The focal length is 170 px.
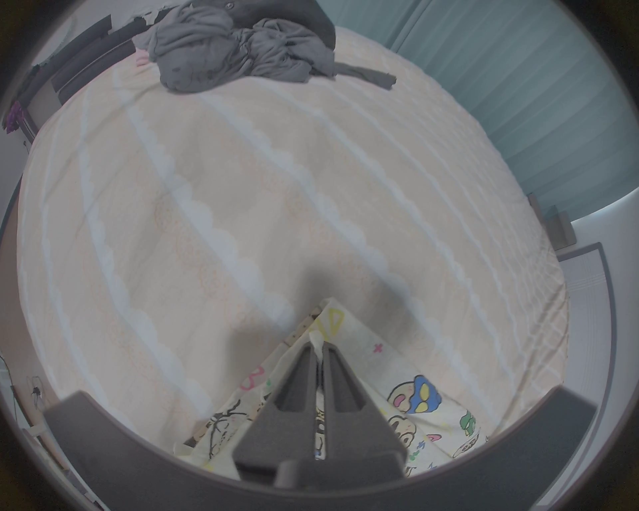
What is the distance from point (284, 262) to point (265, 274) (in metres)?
0.015

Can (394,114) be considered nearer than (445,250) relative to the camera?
No

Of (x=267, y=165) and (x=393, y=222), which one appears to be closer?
(x=267, y=165)

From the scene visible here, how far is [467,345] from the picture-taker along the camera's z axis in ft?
0.464

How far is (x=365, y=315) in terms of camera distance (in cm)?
11.8

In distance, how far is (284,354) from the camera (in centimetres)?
9.5

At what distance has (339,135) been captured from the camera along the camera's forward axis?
159 mm

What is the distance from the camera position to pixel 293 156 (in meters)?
0.134

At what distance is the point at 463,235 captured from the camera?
18.1 cm

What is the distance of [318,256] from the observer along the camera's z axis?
119 millimetres

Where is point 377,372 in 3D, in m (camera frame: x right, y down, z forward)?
(0.039, 0.079, 0.099)

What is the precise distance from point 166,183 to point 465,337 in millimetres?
318

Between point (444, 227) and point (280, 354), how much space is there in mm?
206

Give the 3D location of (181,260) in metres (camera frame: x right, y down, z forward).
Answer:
(-0.088, 0.004, 0.092)

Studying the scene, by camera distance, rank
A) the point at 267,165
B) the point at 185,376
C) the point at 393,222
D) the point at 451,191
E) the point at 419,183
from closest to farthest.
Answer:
the point at 185,376
the point at 267,165
the point at 393,222
the point at 419,183
the point at 451,191

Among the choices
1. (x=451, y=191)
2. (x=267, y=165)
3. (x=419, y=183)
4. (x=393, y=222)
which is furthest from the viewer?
(x=451, y=191)

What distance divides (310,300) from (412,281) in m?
0.091

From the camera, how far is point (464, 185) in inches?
8.77

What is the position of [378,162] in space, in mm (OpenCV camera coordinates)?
(63, -98, 164)

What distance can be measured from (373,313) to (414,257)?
0.066m

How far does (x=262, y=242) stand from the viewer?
110mm

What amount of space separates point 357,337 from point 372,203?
11.0 cm

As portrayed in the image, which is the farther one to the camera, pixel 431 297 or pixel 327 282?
pixel 431 297
